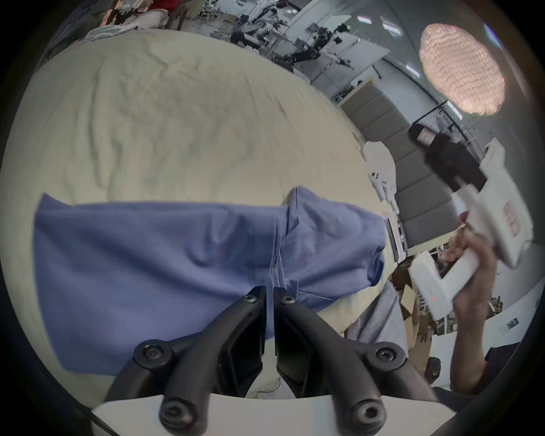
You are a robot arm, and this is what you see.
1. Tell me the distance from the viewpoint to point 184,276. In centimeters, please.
10.7 cm.
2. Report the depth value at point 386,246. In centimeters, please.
40.3 cm.
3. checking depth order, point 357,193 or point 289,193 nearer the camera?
Point 289,193.
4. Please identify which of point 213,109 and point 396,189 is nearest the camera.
Point 213,109.
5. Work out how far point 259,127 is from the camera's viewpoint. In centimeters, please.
23.8 cm.
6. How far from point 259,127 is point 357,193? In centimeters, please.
30.3 cm.
